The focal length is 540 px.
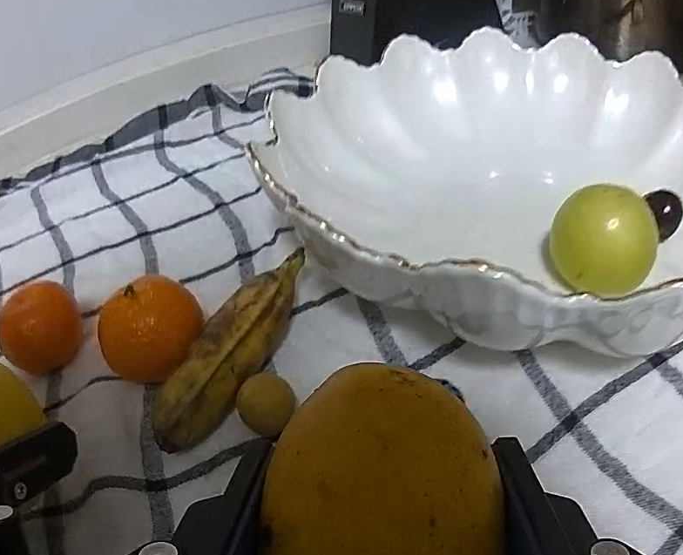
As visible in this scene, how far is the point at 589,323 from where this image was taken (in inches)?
5.95

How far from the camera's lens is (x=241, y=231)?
12.02 inches

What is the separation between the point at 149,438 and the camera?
0.20 m

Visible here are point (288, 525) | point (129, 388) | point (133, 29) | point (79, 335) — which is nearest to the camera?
point (288, 525)

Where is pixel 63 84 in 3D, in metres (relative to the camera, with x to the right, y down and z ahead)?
(-0.273, -0.189, 0.451)

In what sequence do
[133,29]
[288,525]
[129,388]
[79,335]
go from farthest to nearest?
[133,29] → [79,335] → [129,388] → [288,525]

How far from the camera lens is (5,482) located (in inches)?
4.65

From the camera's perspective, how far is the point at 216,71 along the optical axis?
19.78 inches

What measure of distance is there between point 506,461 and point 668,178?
10.47 inches

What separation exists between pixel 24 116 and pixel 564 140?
0.47 metres

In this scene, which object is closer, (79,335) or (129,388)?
(129,388)

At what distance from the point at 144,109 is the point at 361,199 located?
1.024ft

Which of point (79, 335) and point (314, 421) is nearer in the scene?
point (314, 421)

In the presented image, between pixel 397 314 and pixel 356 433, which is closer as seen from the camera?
pixel 356 433

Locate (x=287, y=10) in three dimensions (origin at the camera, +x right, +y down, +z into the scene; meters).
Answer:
(-0.060, -0.282, 0.518)

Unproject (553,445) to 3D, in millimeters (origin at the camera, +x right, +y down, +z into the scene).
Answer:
(75, 60, 174)

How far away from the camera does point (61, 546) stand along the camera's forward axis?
0.533 feet

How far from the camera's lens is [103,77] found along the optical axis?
46.1 cm

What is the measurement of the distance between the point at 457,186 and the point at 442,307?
0.15m

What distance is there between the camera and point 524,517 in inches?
3.23

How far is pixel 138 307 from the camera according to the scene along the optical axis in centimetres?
21.0

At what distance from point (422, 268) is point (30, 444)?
131 millimetres

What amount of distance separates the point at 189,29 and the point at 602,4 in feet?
1.34
